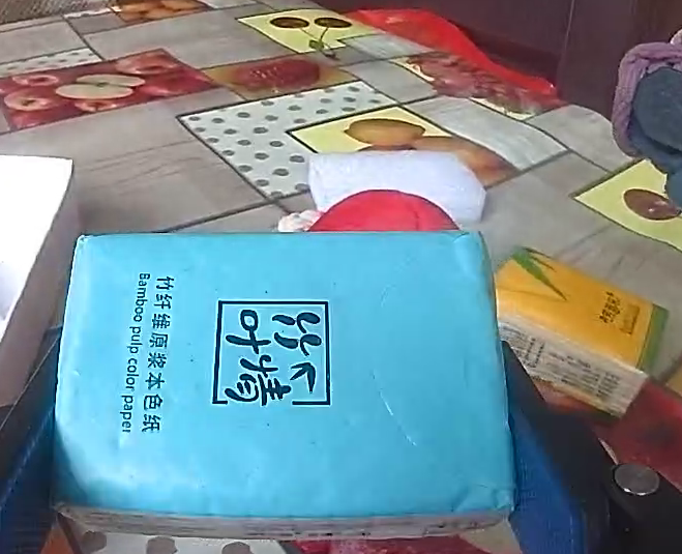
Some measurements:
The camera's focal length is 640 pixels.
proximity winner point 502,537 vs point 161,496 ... Point 161,496.
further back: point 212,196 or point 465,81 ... Point 465,81.
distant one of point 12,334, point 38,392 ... Point 12,334.
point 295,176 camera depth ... 366 millimetres.
